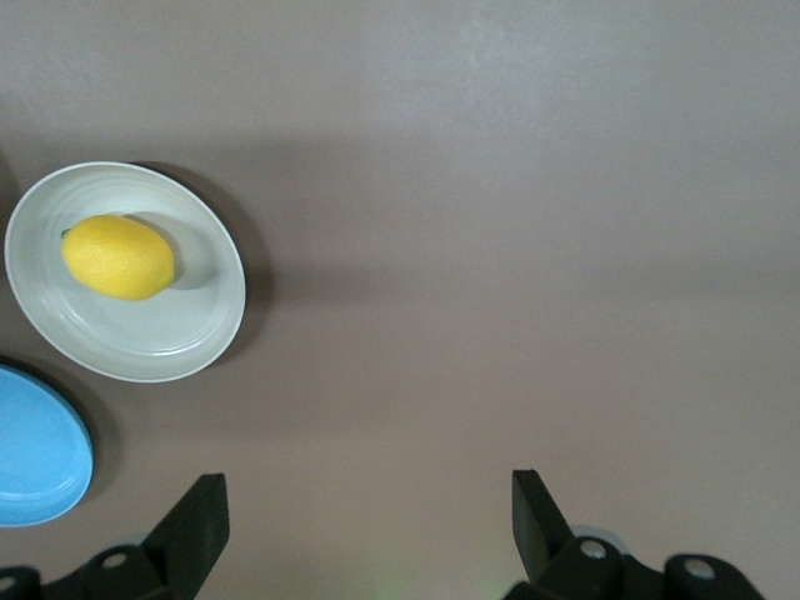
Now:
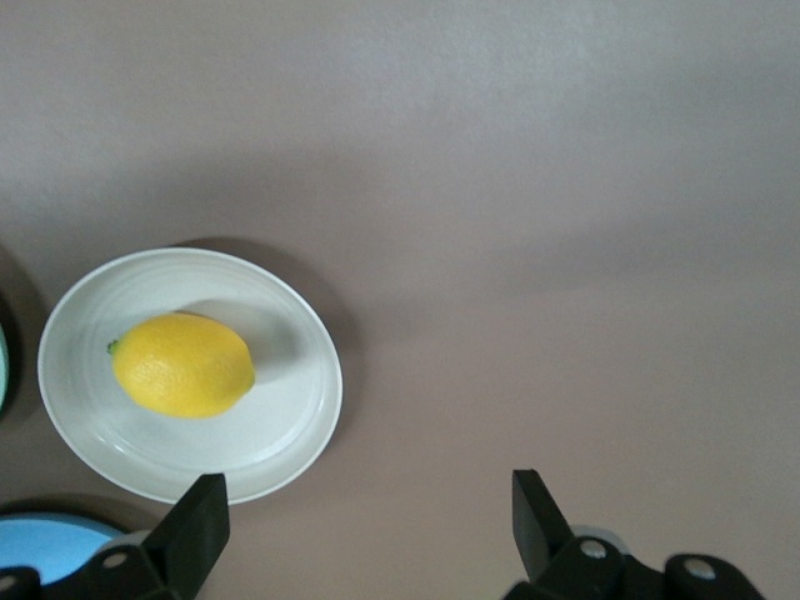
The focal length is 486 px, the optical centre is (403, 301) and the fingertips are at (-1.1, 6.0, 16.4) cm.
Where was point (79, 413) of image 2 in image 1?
[34, 284]
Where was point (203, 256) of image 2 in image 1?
[149, 175]
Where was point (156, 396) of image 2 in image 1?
[89, 274]
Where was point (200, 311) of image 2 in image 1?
[141, 219]
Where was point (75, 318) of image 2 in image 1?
[40, 208]
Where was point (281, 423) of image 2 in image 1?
[189, 324]
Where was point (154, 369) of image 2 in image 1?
[90, 251]
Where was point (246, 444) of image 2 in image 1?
[162, 337]
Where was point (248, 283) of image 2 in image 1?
[183, 205]
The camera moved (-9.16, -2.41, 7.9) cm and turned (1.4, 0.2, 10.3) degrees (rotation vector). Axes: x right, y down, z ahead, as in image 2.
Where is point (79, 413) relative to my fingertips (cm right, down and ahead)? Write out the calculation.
In image 1: (34, 284)
Lens distortion: small
Without the rotation = (34, 284) rotated by (-1.4, -0.2, -10.3) degrees = (35, 362)
Shift in y = 362 − 413 = -51 px
Pixels from centre = 362 − 301 = 61 px
Depth = (focal length × move down − pixels from centre × move ahead) / shift = (486 × (-2.41) − 61 × 7.9) / (-51) = (-1171.26 − 481.9) / (-51) = -1653.16 / (-51) = 32.4 cm
Right of the camera ≈ -21.9 cm
Down from the camera ≈ 7.5 cm
Offset = (right, down, depth) − fingertips = (-21.9, 7.5, 32.4) − (-1.1, 6.0, 16.4) = (-20.8, 1.5, 16.0) cm
Is that point where the fingertips would close? no
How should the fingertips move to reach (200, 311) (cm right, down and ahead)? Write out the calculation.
In image 1: (141, 219)
Lens distortion: small
Without the rotation = (141, 219) rotated by (-1.4, -0.2, -10.3) degrees = (130, 279)
Shift in x = 130 − 200 = -70 px
Pixels from centre = 130 − 403 = -273 px
Depth = (focal length × move right − pixels from centre × move ahead) / shift = (486 × (-9.16) − (-273) × 7.9) / (-70) = (-4451.76 − (-2156.7)) / (-70) = -2295.06 / (-70) = 32.8 cm
Right of the camera = (x − centre x) × depth / focal length = (200 − 403) × 32.8 / 486 = -13.7 cm
Down from the camera = (y − centre y) × depth / focal length = (311 − 301) × 32.8 / 486 = 0.7 cm
Offset = (right, down, depth) − fingertips = (-13.7, 0.7, 32.8) − (-1.1, 6.0, 16.4) = (-12.6, -5.3, 16.4) cm
Is that point where the fingertips would close? no
